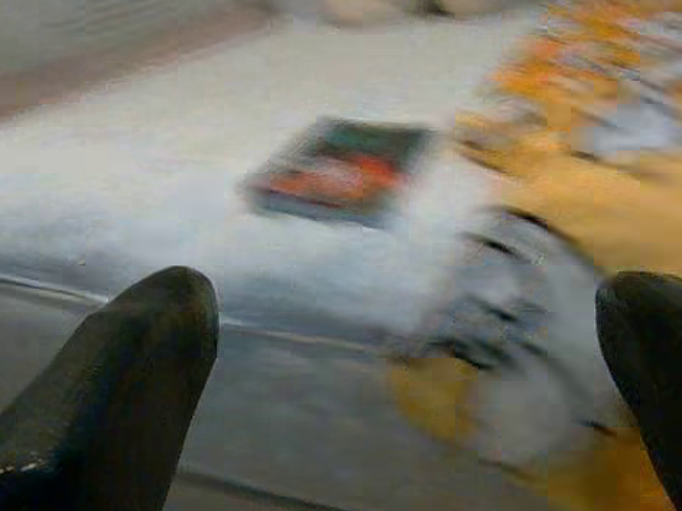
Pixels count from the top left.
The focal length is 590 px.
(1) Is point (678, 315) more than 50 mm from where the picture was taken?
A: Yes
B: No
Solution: A
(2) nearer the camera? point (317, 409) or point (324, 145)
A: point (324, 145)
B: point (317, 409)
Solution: B
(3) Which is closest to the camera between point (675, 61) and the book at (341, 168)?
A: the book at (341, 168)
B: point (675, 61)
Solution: A
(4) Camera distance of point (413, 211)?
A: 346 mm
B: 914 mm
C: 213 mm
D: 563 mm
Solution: D
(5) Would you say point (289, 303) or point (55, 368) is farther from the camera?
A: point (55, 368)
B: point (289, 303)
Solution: B
